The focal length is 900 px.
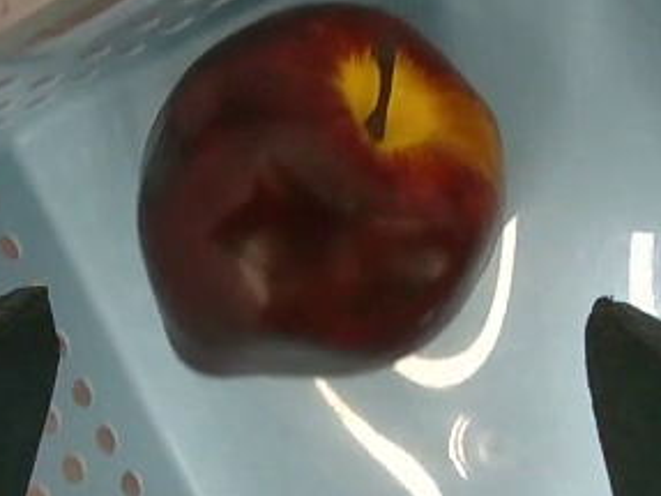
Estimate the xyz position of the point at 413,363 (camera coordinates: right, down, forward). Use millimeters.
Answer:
(22, 31, 245)

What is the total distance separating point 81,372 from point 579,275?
0.454 ft

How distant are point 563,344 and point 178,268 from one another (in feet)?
0.344

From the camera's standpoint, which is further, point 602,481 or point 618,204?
point 602,481

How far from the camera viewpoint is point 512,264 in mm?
229

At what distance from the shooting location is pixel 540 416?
0.782 ft

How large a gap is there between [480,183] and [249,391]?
114mm

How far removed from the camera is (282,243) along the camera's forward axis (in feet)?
0.558

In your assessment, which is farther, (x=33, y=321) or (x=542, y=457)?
(x=542, y=457)

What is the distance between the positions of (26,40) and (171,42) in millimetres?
58

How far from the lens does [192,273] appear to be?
179 mm

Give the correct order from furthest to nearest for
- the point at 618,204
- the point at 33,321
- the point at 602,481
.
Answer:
the point at 602,481, the point at 618,204, the point at 33,321

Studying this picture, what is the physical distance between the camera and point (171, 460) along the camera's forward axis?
0.901 ft

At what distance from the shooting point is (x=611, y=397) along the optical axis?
137 mm

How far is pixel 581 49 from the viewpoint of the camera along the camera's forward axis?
0.209 meters

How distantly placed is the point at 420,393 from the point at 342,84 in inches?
4.19

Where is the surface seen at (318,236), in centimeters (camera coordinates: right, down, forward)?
(-0.2, -0.2, 16.9)

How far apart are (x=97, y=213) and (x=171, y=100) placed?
85mm

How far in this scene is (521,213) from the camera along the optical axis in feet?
0.736

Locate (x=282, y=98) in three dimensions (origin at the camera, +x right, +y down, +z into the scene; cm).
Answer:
(-0.9, -2.8, 16.8)

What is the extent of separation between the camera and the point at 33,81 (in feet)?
0.675

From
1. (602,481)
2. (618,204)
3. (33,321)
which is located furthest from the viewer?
(602,481)
